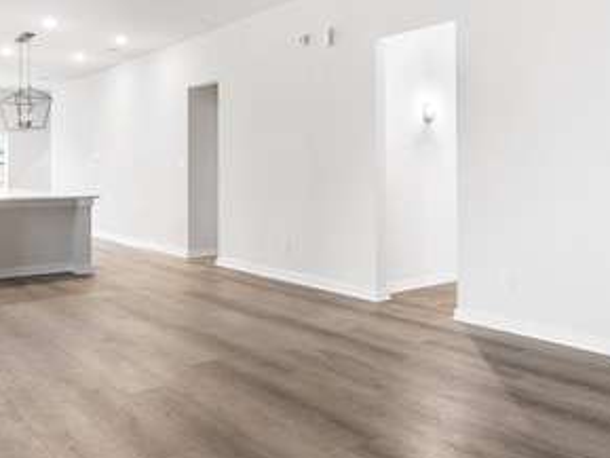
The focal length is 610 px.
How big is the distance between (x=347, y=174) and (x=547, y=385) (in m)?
2.83

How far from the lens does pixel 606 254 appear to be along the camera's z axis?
3445 mm

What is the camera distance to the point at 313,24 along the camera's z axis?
5.70m

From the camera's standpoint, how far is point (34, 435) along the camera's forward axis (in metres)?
2.88

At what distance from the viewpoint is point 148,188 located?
917 cm

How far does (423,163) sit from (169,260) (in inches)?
148

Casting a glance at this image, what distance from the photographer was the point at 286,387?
130 inches

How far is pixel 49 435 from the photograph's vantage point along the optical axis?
2865mm

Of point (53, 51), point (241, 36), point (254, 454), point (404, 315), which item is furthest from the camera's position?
point (53, 51)

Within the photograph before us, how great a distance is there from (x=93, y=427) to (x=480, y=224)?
2680mm

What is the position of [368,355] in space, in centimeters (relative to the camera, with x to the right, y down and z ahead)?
(41, 76, 377)

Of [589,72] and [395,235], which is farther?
[395,235]

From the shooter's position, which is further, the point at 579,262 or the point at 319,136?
the point at 319,136

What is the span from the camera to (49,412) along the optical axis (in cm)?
313

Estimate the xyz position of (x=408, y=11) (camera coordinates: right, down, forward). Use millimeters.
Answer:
(846, -1755, 4683)

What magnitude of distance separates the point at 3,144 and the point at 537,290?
12278 millimetres

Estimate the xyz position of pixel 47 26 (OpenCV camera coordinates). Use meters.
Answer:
(-2.89, -2.36, 7.39)

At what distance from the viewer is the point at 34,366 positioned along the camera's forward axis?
12.8 ft

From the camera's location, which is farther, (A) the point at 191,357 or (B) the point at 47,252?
(B) the point at 47,252

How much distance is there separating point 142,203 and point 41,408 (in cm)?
637

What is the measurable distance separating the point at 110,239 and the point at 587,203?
27.1 ft

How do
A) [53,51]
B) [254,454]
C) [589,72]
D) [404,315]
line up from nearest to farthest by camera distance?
[254,454] → [589,72] → [404,315] → [53,51]

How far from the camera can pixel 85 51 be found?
8809mm
